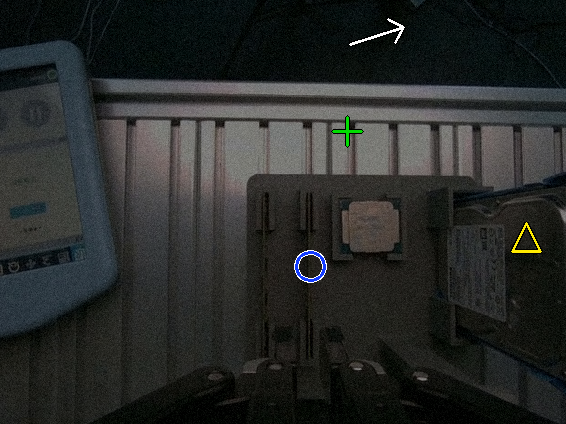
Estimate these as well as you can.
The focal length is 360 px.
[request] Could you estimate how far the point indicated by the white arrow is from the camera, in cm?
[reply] 121.1
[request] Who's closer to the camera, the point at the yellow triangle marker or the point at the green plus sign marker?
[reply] point at the yellow triangle marker
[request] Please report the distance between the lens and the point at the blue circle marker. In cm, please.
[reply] 30.4
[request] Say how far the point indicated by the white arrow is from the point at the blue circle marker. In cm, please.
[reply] 119.0
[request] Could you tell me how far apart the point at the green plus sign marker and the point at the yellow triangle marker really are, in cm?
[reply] 17.7
